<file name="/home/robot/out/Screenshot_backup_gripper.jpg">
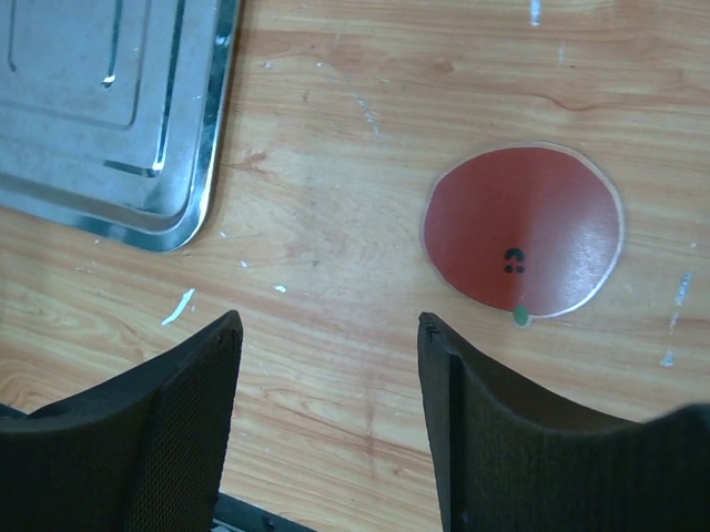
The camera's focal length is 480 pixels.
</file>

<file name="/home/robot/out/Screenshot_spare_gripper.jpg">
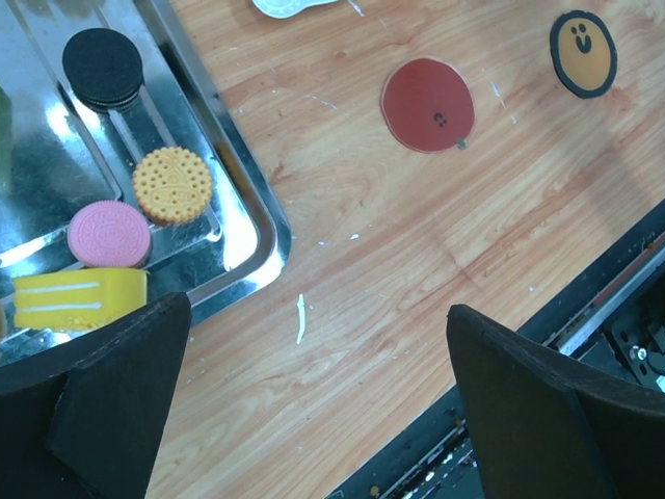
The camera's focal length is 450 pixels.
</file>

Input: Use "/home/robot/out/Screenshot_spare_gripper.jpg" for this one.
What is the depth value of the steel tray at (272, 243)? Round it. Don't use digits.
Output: twelve inches
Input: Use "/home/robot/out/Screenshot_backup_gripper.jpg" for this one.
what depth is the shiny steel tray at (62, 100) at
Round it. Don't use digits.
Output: twelve inches
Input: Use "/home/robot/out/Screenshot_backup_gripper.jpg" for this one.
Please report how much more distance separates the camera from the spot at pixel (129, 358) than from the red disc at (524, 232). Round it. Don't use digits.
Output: three inches
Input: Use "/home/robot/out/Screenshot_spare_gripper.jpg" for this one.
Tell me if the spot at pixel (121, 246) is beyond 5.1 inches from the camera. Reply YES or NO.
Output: YES
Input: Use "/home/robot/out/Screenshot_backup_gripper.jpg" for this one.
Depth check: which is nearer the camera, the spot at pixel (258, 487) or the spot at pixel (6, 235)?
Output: the spot at pixel (258, 487)
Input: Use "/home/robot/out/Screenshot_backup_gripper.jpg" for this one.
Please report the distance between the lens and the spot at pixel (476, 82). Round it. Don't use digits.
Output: nine inches
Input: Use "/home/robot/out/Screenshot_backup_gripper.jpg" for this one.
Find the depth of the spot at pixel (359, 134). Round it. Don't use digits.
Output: nine inches
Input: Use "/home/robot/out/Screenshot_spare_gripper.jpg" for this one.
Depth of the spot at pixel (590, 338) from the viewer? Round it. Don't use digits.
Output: sixteen inches
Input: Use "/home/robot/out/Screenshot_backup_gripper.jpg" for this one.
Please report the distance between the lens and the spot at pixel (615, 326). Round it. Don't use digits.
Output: eight inches
